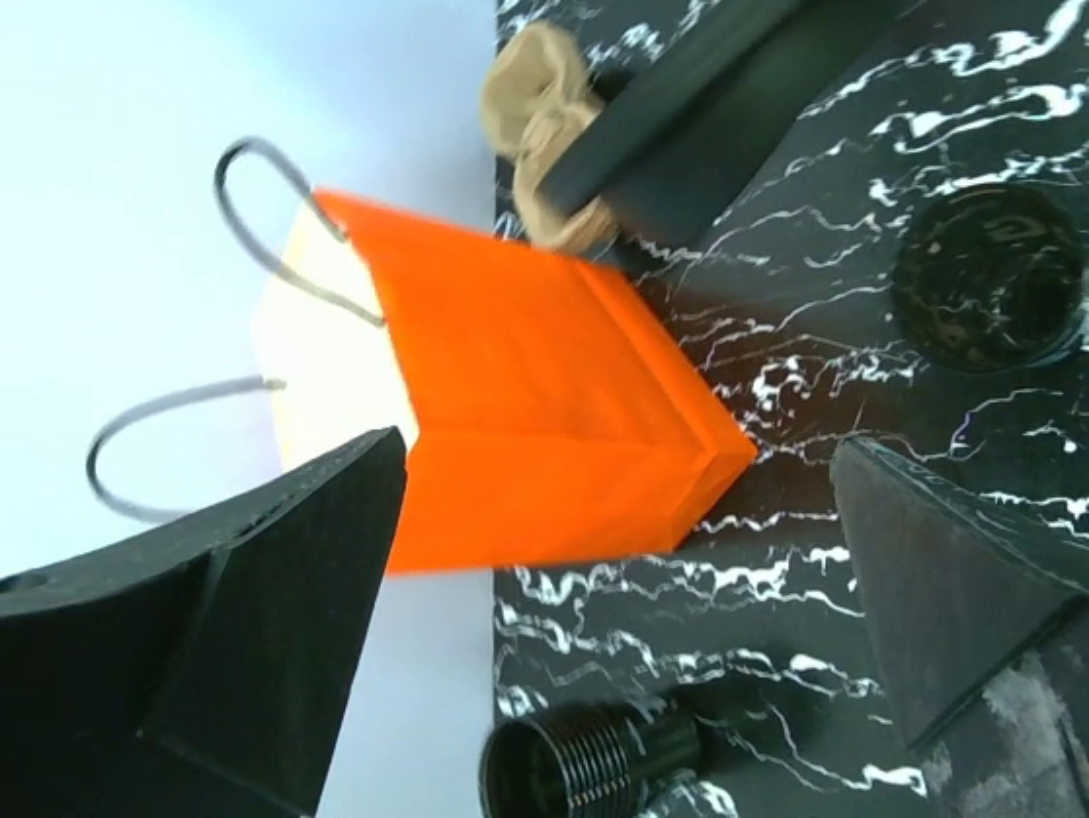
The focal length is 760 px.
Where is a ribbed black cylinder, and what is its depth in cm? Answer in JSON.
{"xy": [586, 770], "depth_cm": 44.9}
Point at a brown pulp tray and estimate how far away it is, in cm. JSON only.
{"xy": [543, 116], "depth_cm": 63.1}
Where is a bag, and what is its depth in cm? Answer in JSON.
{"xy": [527, 409], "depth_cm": 39.8}
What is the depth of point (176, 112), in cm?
57.7
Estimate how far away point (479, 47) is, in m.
0.81
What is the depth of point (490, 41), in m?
0.82
